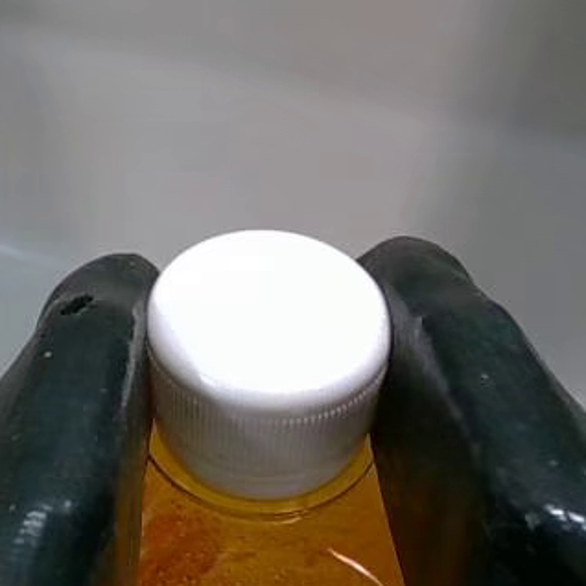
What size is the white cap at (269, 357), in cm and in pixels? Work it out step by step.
True size ≈ 3.1 cm
Endpoints: (269, 231), (269, 498)
Size in the image = 498 − 231 = 267 px
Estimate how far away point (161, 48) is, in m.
0.204
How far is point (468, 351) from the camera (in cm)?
6.7
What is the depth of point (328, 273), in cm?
8.5
